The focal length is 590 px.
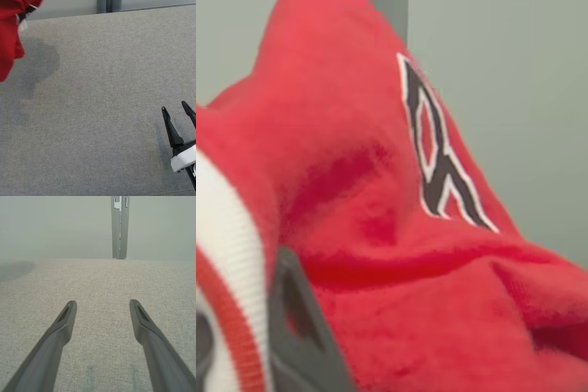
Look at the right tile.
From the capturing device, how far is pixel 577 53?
0.760 m

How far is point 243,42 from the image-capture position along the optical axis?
20.17 inches

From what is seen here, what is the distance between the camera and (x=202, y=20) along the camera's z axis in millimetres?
482

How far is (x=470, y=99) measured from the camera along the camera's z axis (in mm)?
700
